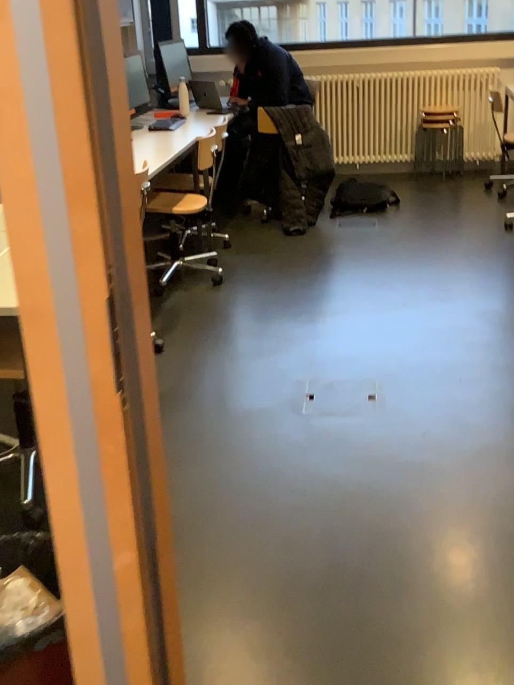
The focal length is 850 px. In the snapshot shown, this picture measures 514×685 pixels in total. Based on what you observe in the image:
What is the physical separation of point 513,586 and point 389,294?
90.1 inches

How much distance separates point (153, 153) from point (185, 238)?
612 mm

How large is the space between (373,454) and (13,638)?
4.89ft

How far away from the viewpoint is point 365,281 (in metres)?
4.51

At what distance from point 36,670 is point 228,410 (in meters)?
1.63

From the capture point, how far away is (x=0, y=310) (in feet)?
8.03

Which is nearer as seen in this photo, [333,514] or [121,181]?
[121,181]

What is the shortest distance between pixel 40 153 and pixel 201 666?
4.55 feet

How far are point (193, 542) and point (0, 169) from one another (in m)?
1.61

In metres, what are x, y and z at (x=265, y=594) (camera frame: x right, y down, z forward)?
(0.02, 0.65, 2.23)

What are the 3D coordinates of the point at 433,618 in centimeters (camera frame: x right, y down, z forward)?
(43, 68, 211)

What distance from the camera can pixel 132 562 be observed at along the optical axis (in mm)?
1305

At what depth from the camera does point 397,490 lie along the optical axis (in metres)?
2.65

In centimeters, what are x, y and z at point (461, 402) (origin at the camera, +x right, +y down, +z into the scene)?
(76, 22, 318)

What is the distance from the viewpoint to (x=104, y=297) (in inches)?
45.3

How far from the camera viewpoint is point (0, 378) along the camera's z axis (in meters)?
2.33

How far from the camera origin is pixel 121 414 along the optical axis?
122 cm

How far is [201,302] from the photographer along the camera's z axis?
4360mm

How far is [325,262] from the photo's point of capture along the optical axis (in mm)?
4869
